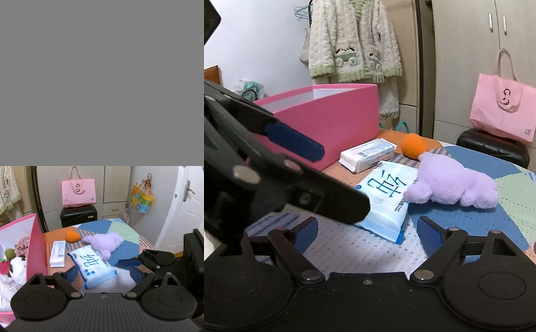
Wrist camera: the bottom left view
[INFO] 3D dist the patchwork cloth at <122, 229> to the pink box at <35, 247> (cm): 31.3
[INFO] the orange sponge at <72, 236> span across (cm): 4.7
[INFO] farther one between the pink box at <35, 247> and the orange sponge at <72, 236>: orange sponge
